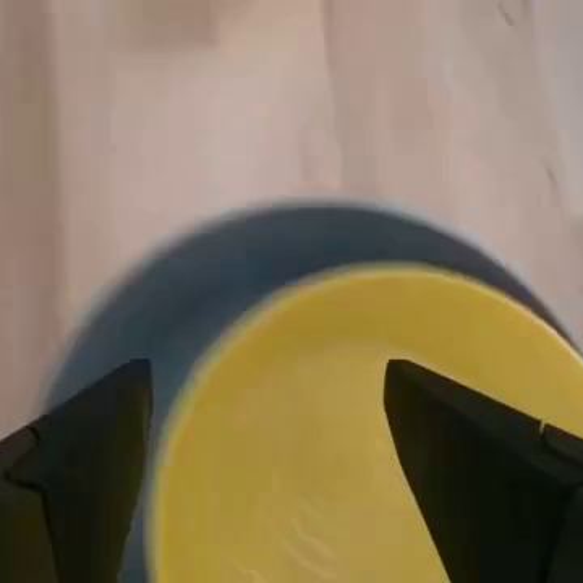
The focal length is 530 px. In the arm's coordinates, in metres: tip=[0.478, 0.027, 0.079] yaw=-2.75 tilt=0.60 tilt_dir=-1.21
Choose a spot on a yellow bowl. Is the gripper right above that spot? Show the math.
Yellow bowl: at (282, 502)
Spot straight below the gripper: (265, 394)
Offset right in the image ≈ 0.005 m
Offset up in the image ≈ -0.026 m
Image right, in the arm's axes = (cos(yaw), sin(yaw)) = (cos(-2.75), sin(-2.75)) = (-0.924, -0.382)
Image up, in the arm's axes = (-sin(yaw), cos(yaw)) = (0.382, -0.924)
Move = offset right * image right + offset up * image up = 0.005 * (-0.924, -0.382) + (-0.026) * (0.382, -0.924) = (-0.015, 0.022) m
Goal = tip + move = (0.478, 0.027) + (-0.015, 0.022) = (0.463, 0.049) m
Distance to move = sqrt((-0.015)^2 + 0.022^2) = 0.027 m
Lined up (within 0.02 m)? 0.027 >= 0.02, so no
